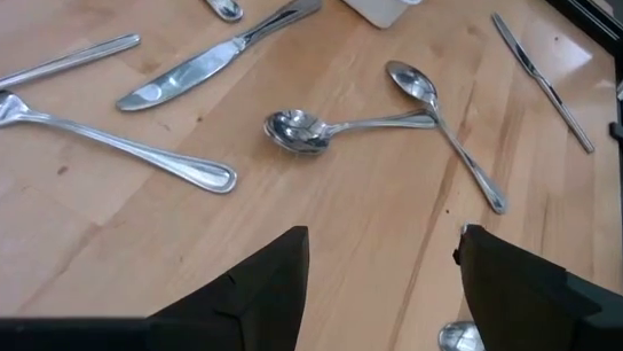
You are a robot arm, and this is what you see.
Q1. What's the planar correction from the current tool axis to the knife?
A1. Left 109 mm / up 49 mm

Q2. How far forward must the end effector still travel before its fingertips come level with the knife?
A2. 200 mm

Q3. How far does the crossed spoons lie from the point of view of this shot?
A3. 335 mm

Q4. Sideways, where's the crossed spoons compared to the fingertips?
A4. Right 38 mm

